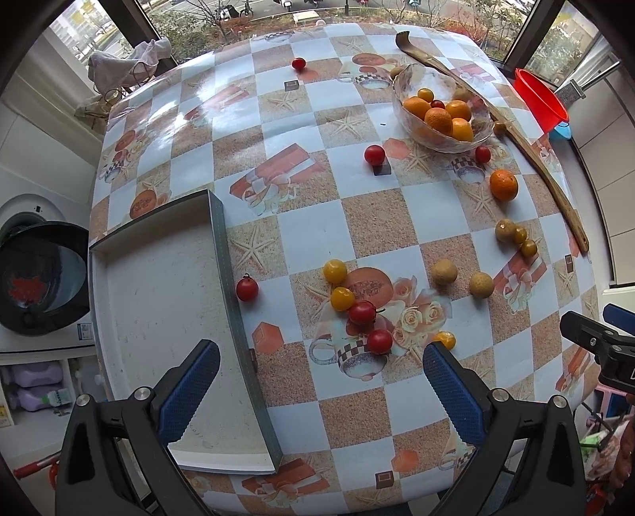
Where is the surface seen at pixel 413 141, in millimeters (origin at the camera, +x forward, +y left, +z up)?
(245, -111, 154)

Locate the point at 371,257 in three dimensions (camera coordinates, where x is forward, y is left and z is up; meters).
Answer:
(0.232, -0.049, 0.013)

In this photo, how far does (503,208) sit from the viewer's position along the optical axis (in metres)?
0.229

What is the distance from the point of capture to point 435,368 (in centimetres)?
9.5

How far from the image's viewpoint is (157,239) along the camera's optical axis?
245 millimetres

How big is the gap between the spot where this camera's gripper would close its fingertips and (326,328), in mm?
97

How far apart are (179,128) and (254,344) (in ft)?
1.043

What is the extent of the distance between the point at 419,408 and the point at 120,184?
49.7 cm

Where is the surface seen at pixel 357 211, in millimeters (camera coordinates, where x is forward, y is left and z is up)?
(238, -38, 60)

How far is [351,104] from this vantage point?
0.839ft

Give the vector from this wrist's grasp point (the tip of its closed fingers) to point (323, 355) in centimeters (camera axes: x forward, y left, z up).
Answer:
(9.3, -0.4, -4.6)

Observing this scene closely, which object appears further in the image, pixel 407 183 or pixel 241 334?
pixel 407 183

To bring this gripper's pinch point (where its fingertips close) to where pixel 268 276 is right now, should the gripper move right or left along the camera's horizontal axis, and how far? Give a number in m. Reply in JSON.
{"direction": "left", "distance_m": 0.050}

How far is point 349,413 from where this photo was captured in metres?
0.214

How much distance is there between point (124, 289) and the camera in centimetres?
24.1

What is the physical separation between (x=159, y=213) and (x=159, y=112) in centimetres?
22.7

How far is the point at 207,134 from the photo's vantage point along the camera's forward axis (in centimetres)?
26.3

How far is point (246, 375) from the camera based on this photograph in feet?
0.643

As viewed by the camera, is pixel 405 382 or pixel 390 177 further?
pixel 390 177

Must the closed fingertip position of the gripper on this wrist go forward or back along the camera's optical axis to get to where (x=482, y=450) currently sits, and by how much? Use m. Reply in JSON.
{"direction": "back", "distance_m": 0.089}

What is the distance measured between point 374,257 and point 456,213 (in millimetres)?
108

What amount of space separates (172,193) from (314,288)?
0.215 meters

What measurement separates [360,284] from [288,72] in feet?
1.046

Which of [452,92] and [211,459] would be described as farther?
[452,92]

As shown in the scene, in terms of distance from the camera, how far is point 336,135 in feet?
0.823
